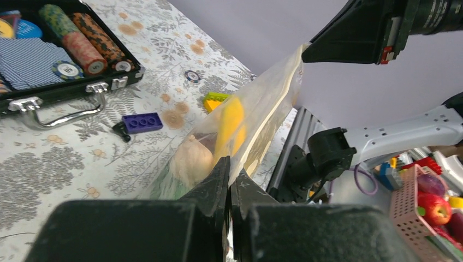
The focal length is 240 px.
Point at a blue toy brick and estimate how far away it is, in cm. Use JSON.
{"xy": [140, 123], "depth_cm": 40.4}
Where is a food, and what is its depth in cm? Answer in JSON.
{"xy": [434, 204], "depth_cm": 59.8}
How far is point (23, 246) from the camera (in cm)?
25.1
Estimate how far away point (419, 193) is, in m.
0.652
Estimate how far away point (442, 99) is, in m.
0.617
